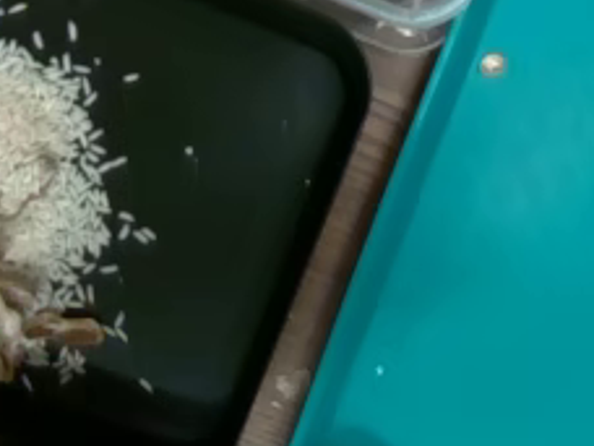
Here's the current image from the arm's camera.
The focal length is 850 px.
Q1. what depth is the spot at pixel (517, 178) at
Answer in centimetres.
A1. 32.9 centimeters

Q2. Find the depth of the spot at pixel (519, 155). Answer in centimetres.
A2. 32.8 centimeters

Q3. Depth reading at the spot at pixel (355, 324)? Answer in centimetres.
A3. 33.4 centimeters

Q4. Calculate the distance from the spot at pixel (100, 337) to the spot at pixel (509, 71). Answer in centimetres.
A4. 19.1 centimeters

